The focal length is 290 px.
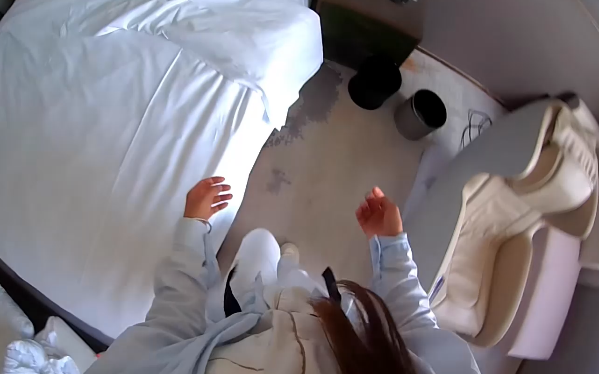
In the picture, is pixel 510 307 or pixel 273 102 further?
pixel 510 307

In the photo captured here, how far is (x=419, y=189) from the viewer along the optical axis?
1384mm

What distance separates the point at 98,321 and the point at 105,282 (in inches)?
5.91

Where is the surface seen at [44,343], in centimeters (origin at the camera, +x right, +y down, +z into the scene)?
(-111.5, 71.2, 75.0)

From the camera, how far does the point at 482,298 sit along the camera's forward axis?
1107 millimetres

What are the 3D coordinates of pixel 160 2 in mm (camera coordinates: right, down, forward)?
(-474, -702, 805)

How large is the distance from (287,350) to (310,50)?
0.963 metres

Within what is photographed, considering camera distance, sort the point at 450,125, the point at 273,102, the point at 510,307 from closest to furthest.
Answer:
the point at 273,102
the point at 510,307
the point at 450,125

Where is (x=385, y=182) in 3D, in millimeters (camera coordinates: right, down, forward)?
(468, -30, 1514)

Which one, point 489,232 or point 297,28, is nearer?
point 297,28

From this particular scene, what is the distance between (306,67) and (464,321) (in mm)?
1310

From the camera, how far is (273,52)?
0.834m

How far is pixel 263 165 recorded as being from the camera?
56.41 inches

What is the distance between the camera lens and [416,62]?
158.7 cm

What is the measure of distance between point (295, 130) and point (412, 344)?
127.3 cm

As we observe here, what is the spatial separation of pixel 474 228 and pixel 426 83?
0.936 metres

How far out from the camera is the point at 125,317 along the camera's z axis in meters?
0.708

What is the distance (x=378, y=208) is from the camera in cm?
56.3

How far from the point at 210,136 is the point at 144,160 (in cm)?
22.6

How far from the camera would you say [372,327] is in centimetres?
28.8

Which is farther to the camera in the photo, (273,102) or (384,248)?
(273,102)

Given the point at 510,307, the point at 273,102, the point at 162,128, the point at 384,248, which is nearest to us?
the point at 384,248

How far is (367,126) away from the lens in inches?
59.84
